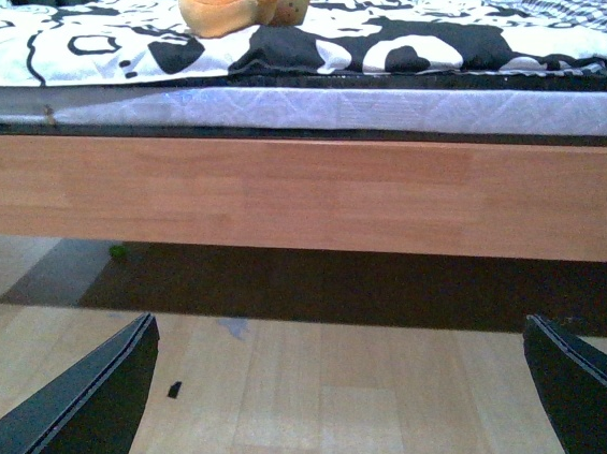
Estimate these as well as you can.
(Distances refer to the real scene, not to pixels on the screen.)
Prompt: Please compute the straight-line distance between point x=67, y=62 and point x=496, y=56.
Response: 544 mm

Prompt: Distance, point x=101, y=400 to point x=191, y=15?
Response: 603 mm

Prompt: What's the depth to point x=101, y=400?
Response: 76 mm

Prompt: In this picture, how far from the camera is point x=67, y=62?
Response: 553 mm

